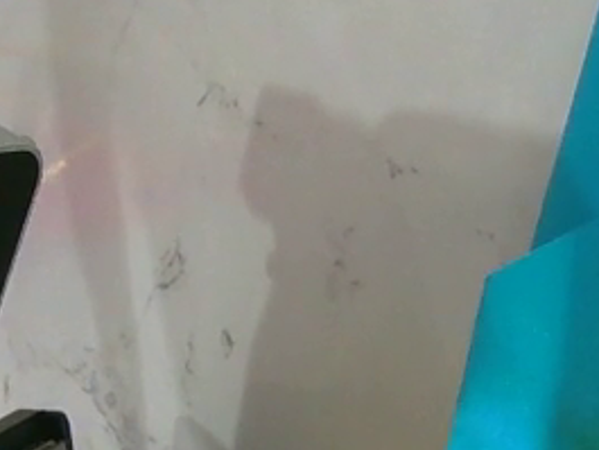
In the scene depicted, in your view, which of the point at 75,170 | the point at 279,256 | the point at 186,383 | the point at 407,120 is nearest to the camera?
the point at 407,120

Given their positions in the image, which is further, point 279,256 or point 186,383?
point 186,383

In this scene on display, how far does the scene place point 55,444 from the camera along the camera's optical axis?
6.85 inches

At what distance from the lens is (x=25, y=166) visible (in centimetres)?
12.5

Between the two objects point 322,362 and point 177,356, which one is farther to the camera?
point 177,356

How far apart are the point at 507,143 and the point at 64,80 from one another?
157mm

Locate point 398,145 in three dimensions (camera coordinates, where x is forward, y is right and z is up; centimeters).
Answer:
(12.8, 1.4, 1.1)

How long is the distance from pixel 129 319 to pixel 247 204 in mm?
56

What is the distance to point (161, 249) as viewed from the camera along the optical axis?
19.0cm

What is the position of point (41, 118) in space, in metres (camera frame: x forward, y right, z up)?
(0.253, -0.071, 0.030)

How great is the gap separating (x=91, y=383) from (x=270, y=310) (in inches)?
3.27

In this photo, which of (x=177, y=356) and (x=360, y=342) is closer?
(x=360, y=342)

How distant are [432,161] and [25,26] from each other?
179 mm

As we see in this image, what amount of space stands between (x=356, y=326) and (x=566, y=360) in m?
0.050

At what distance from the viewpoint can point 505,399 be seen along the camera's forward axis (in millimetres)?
97

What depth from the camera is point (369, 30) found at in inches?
5.26

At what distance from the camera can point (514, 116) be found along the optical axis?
0.360 feet

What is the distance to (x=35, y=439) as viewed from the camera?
0.171m

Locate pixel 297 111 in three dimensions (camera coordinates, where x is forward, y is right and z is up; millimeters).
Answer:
(149, 0, 19)

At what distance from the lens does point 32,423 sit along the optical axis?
17.2 cm

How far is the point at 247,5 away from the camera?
0.162m

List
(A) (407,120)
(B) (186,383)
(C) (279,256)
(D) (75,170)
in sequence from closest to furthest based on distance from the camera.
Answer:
(A) (407,120)
(C) (279,256)
(B) (186,383)
(D) (75,170)

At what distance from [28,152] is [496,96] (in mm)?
63
